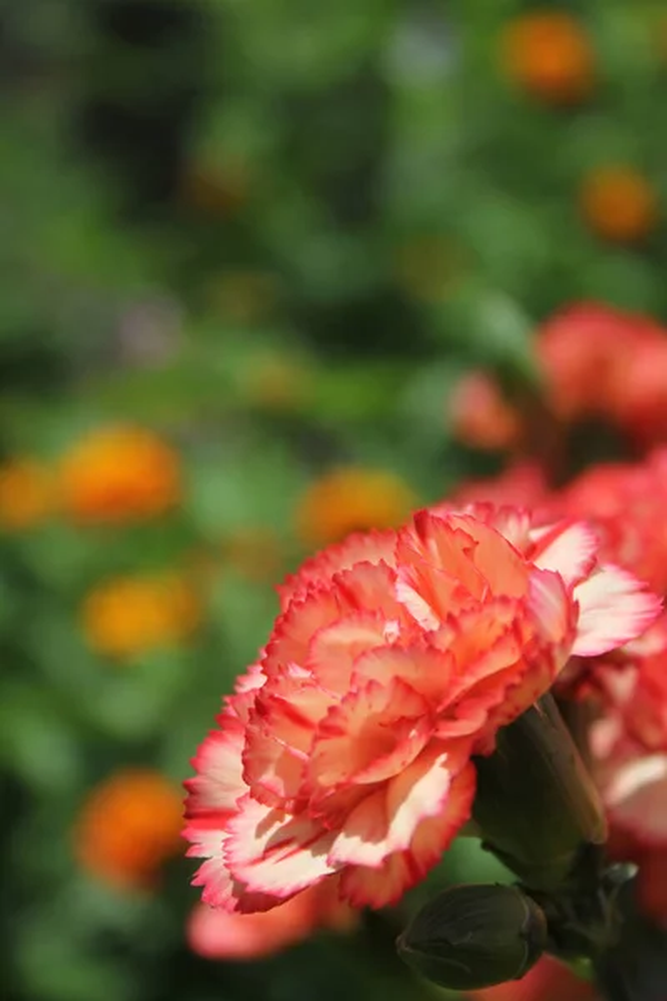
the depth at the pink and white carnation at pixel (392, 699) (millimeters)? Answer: 255 mm.
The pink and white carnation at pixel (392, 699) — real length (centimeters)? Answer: 5.8 cm.
